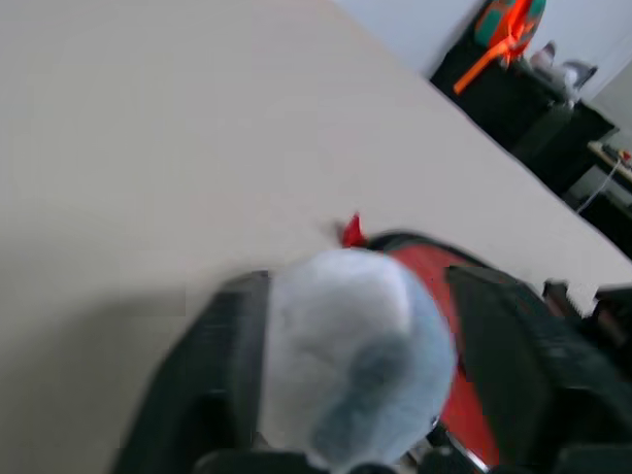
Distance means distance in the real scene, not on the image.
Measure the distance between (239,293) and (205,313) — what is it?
1.2 centimetres

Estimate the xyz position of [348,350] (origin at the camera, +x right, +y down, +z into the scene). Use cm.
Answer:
(0.8, 2.7, 9.5)

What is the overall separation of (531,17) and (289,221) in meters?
1.24

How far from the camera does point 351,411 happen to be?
9.4cm

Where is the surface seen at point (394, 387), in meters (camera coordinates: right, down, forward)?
(0.018, 0.036, 0.096)

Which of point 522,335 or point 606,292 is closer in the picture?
point 522,335

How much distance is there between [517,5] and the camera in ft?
3.55

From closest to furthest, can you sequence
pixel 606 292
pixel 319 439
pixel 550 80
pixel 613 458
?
pixel 613 458 → pixel 319 439 → pixel 606 292 → pixel 550 80

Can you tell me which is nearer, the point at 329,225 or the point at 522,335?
the point at 522,335

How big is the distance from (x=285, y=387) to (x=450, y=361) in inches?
1.72

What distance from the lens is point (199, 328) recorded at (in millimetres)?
73

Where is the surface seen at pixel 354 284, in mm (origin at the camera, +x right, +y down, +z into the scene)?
(10, 12, 103)

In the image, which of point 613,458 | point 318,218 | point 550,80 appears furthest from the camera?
point 550,80

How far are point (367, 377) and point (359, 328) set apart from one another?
1.1 cm

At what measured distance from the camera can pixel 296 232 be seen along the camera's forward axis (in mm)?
229

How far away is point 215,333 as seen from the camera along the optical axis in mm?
71

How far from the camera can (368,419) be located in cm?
9.4

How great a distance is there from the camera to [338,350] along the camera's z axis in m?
0.10

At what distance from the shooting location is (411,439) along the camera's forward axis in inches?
4.02

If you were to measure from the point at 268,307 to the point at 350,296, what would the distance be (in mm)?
20

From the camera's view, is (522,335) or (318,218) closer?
(522,335)

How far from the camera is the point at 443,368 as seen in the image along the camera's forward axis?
0.10 meters
